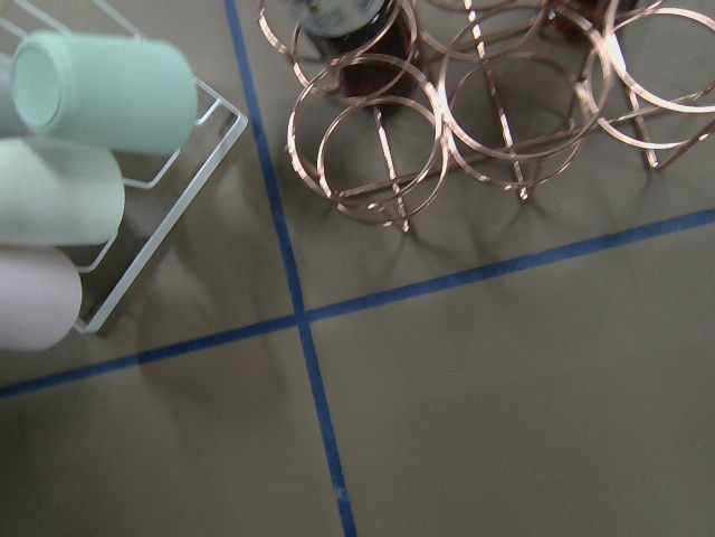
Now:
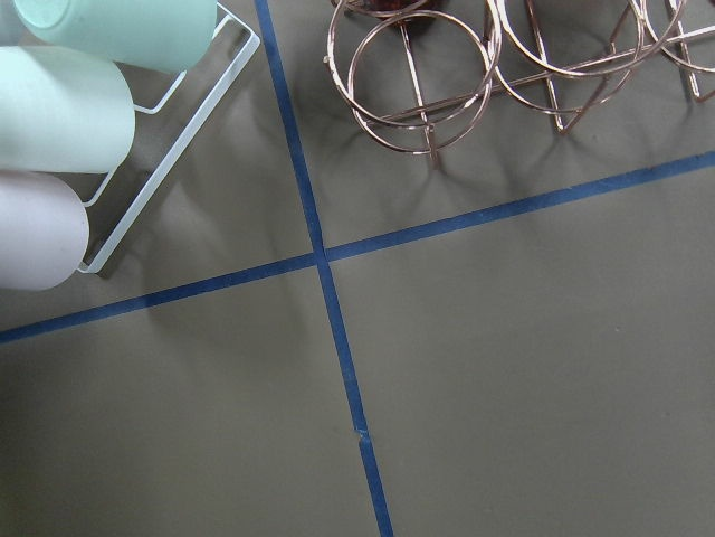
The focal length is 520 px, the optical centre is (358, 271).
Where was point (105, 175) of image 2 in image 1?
[102, 244]
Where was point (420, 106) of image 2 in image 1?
[391, 179]
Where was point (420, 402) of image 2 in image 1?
[395, 462]
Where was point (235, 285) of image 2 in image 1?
[221, 346]
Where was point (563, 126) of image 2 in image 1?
[526, 196]
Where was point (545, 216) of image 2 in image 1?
[513, 280]
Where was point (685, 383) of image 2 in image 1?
[657, 447]
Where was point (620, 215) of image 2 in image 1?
[585, 279]
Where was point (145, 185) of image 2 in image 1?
[140, 252]
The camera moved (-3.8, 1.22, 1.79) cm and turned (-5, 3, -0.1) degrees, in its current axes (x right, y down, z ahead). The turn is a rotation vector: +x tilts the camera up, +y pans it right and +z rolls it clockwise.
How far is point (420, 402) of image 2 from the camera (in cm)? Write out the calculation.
Same point in image 1: (395, 462)
Lens distortion: small
With the camera's turn undone = (395, 462) rotated by (5, -3, 0.1) degrees = (367, 412)
Parallax in x = 367 - 420 = -53 px
Pixels from centre = 367 - 358 = 9 px
Depth = (focal length · move right - pixels from centre · move ahead) / parallax = (520 · (-3.8) - 9 · 1.79) / (-53) = (-1976 - 16.11) / (-53) = -1992.11 / (-53) = 37.6 cm
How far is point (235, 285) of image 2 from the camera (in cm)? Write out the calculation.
Same point in image 1: (221, 346)
Lens distortion: small
With the camera's turn undone = (221, 346) rotated by (5, -3, 0.1) degrees = (193, 301)
Parallax in x = 193 - 235 = -42 px
Pixels from centre = 193 - 358 = -165 px
Depth = (focal length · move right - pixels from centre · move ahead) / parallax = (520 · (-3.8) - (-165) · 1.79) / (-42) = (-1976 - (-295.35)) / (-42) = -1680.65 / (-42) = 40.0 cm
